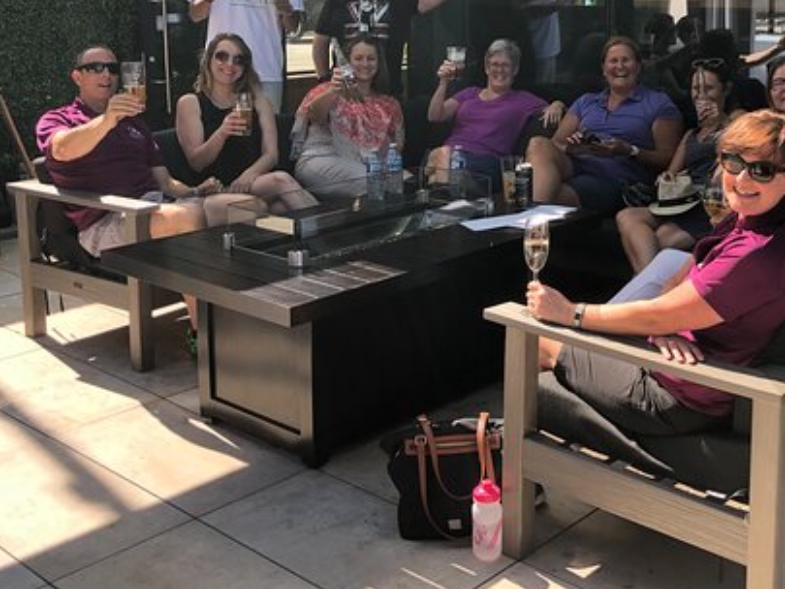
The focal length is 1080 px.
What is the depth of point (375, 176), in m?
4.301
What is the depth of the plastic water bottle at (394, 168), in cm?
450.4
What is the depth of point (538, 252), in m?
2.814
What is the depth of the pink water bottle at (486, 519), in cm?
272.5
